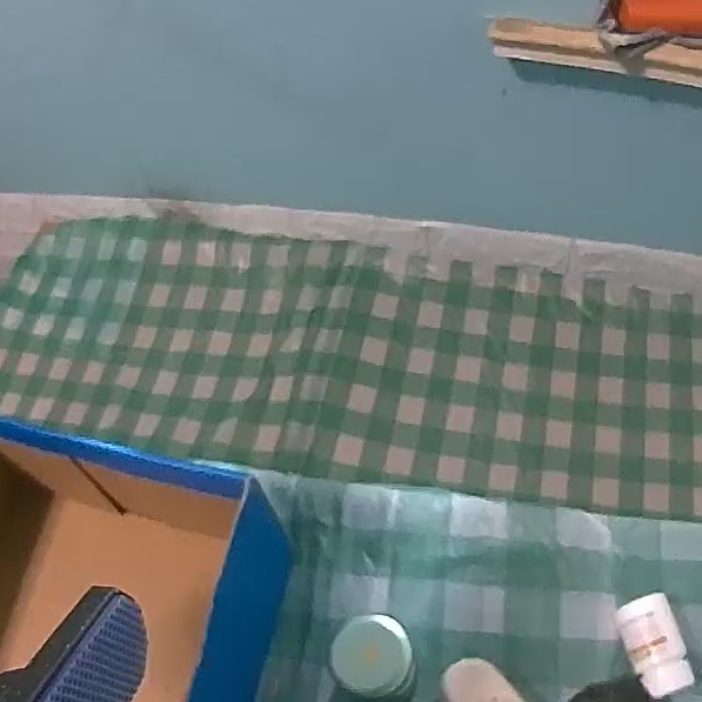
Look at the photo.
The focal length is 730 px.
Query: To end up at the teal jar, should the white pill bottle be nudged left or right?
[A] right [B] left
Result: B
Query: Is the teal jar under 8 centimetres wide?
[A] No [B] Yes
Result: B
